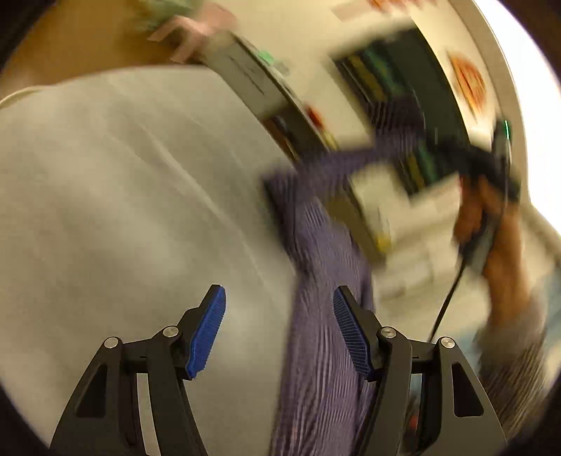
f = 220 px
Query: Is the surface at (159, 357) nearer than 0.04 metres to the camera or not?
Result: no
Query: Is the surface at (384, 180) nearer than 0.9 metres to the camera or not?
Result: no
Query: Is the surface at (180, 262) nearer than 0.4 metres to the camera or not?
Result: yes
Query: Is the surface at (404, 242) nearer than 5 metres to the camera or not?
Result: yes
